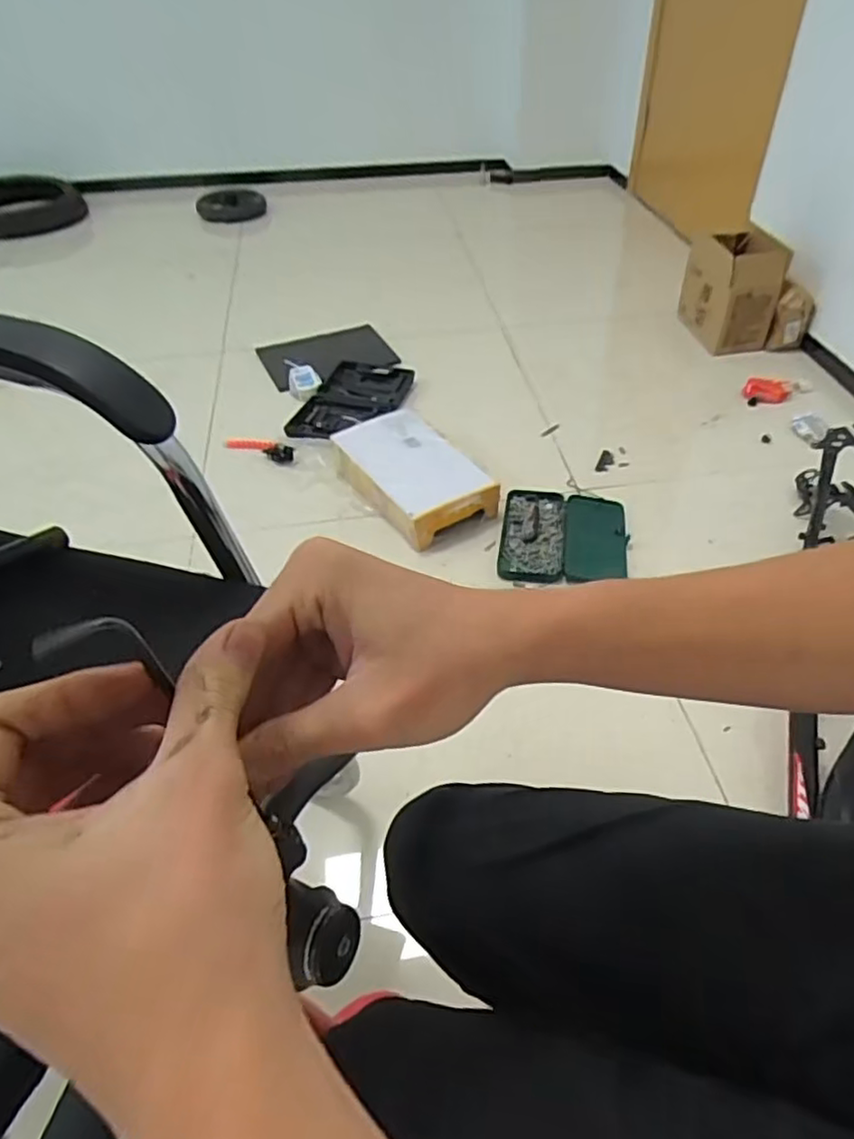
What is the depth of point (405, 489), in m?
1.333
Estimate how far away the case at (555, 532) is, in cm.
131.4
